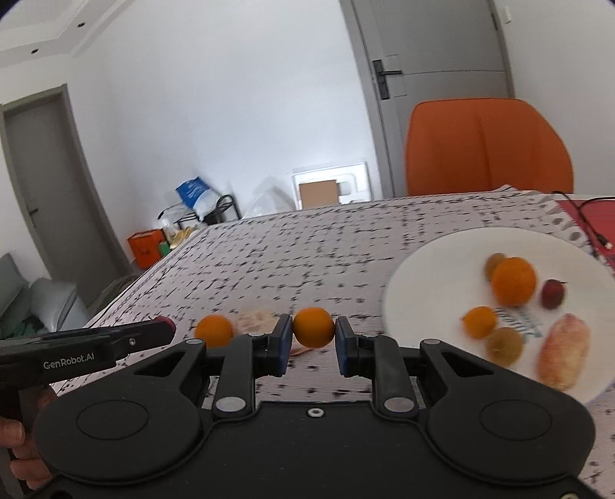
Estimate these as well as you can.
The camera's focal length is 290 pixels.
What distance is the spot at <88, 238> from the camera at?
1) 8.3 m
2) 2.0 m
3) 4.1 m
2
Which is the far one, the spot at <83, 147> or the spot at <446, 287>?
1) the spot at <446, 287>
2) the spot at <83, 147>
2
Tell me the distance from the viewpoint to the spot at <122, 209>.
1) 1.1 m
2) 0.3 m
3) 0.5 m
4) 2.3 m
4
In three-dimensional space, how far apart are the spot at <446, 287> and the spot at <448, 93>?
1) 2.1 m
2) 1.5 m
2
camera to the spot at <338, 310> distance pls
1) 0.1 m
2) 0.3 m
2
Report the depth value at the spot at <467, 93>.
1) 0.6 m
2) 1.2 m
2
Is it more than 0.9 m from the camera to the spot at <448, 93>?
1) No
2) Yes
2
